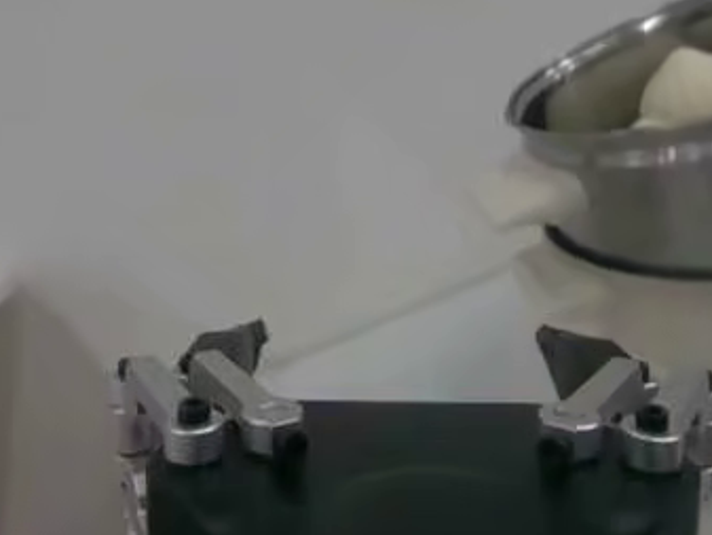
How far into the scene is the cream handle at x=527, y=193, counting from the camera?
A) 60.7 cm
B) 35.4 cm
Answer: B
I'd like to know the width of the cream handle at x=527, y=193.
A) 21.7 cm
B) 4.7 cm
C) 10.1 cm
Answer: B
